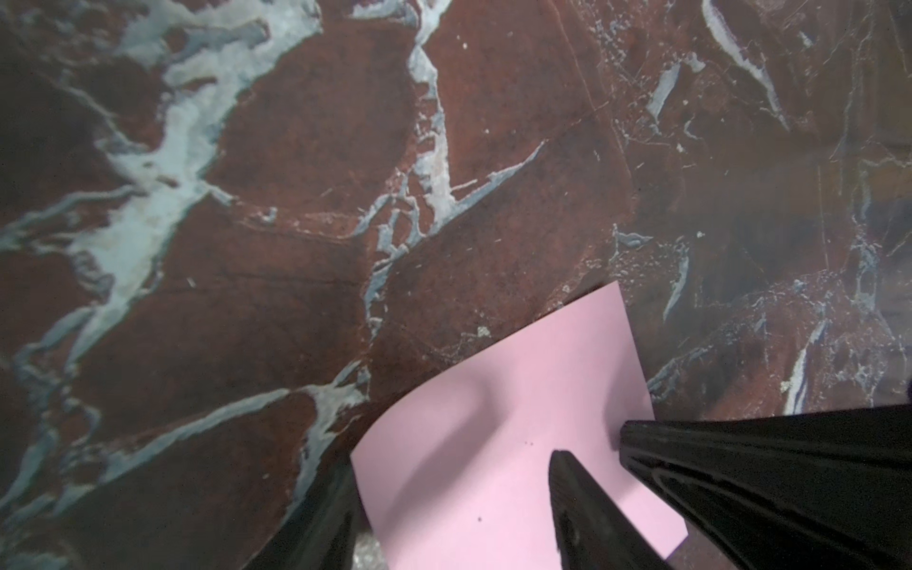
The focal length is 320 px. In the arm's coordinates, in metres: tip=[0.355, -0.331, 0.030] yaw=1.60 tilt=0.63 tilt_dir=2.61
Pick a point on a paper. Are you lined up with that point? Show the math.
Paper: pixel (451, 458)
Going straight down, the gripper lands at: (440, 443)
Offset right in the picture: about 0.004 m
Offset up in the picture: about -0.005 m
Picture right, in the arm's axes = (cos(yaw), sin(yaw)) = (cos(1.60), sin(1.60)) = (-0.029, 1.000)
Picture up, in the arm's axes = (-sin(yaw), cos(yaw)) = (-1.000, -0.029)
Move = offset right * picture right + offset up * picture up = 0.004 * (-0.029, 1.000) + (-0.005) * (-1.000, -0.029) = (0.005, 0.004) m
Goal = tip + move = (0.355, -0.331) + (0.005, 0.004) = (0.360, -0.327) m
Length of the move = sqrt(0.005^2 + 0.004^2) = 0.006 m
Lined up (within 0.02 m)? 0.006 < 0.02, so yes
